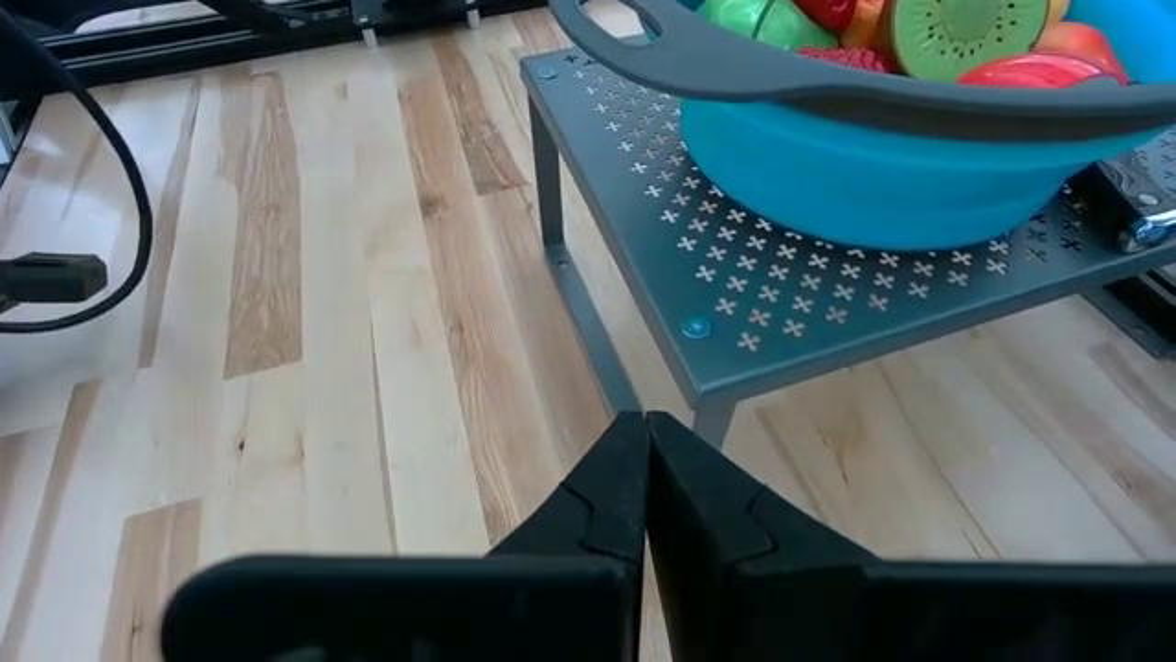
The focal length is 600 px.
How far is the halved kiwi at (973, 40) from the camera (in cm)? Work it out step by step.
True span ≈ 4.5 cm
Opposite edges: (892, 40), (1035, 40)
Span in the image = 1035 - 892 = 143 px
Depth = focal length * true span / span in the image = 600 * 4.5 / 143 = 18.9 cm
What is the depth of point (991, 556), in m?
0.279
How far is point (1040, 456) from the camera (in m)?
0.309
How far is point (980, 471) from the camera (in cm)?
30.5
